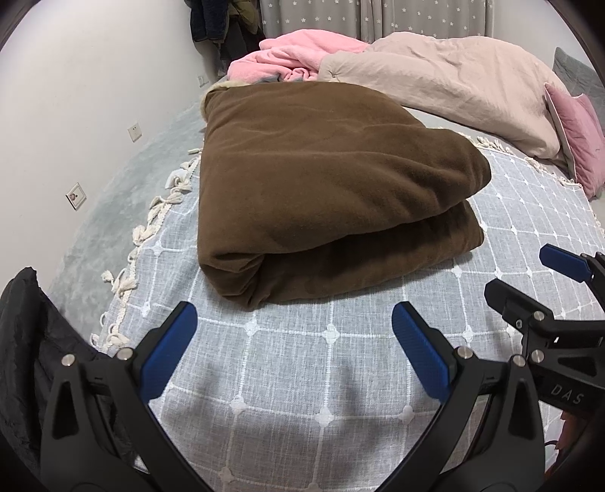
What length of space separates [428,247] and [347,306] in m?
0.09

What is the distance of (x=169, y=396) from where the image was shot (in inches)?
6.23

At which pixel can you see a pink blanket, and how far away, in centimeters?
(298, 56), 54.1 centimeters

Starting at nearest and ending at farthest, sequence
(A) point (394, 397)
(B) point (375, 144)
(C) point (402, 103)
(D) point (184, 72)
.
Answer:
(A) point (394, 397) → (B) point (375, 144) → (C) point (402, 103) → (D) point (184, 72)

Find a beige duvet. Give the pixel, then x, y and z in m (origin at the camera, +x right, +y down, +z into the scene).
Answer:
(453, 83), at (0.409, -0.406, 0.374)

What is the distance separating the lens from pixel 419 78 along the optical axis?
1.357ft

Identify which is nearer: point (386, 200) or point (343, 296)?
point (386, 200)

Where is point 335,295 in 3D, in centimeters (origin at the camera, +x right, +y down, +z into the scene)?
(4.0, 4.7, 20.8)

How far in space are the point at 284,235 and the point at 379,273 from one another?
0.09 metres

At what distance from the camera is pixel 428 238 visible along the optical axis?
19.5cm

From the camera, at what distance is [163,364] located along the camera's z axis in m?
0.07

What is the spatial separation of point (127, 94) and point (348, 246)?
1349mm

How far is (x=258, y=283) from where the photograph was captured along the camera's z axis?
19.4 cm

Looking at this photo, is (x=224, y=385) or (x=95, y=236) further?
(x=95, y=236)

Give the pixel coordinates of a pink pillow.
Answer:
(578, 132)

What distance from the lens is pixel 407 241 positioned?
0.20m

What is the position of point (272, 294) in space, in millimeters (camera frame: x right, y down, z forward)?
(-17, 43, 200)

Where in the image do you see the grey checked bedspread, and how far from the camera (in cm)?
[302,378], 16.5 cm

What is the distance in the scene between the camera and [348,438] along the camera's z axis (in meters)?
0.13

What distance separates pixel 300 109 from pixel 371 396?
298 mm

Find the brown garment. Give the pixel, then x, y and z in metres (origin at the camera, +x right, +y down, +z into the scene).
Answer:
[324, 181], at (0.023, -0.043, 0.156)

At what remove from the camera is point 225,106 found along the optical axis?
292 mm
